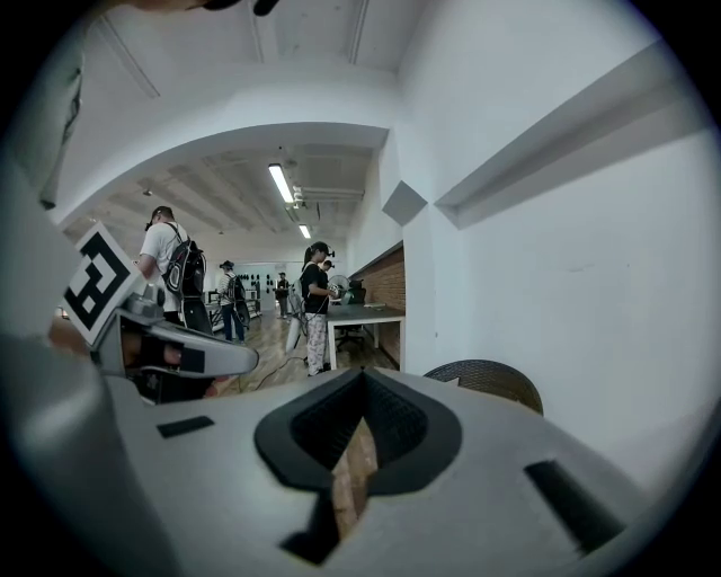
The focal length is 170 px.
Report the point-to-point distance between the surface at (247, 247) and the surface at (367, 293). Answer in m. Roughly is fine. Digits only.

4.5

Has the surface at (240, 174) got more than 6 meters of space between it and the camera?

no

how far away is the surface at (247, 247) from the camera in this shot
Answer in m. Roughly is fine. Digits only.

5.0

